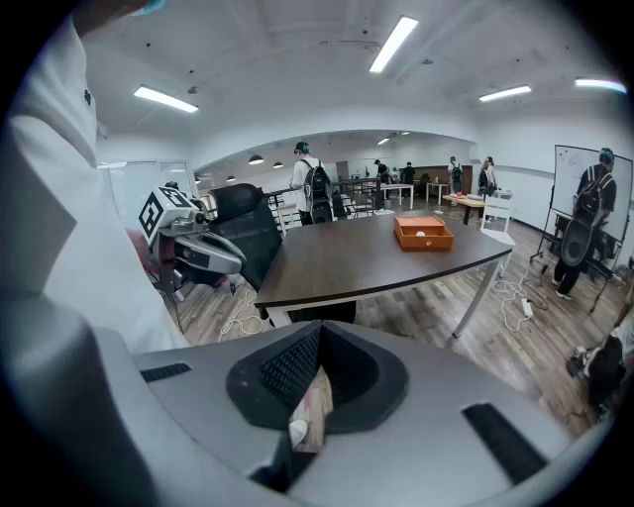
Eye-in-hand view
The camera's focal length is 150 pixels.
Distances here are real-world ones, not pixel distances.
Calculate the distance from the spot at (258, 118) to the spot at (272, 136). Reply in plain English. I get 0.57 meters.
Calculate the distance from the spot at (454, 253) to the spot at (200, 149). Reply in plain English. I get 5.04 meters.
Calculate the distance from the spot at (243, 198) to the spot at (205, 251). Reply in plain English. I get 0.74 meters.
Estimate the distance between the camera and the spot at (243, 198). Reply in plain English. Looks like 0.78 meters.
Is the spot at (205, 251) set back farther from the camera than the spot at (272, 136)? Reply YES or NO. NO
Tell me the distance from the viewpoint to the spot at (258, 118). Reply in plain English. About 2.59 meters from the camera.
